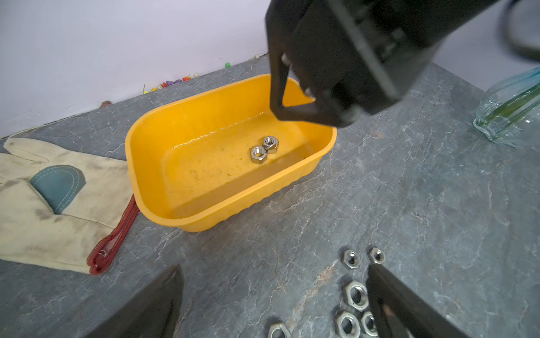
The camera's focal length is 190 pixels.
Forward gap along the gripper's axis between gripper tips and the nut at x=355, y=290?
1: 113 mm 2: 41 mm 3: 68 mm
3
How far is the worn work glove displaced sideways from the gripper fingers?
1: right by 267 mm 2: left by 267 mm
2
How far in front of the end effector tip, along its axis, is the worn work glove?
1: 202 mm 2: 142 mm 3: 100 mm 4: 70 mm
2
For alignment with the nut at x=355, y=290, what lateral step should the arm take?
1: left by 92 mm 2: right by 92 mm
2
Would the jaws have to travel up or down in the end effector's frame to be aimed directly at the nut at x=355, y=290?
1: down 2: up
1
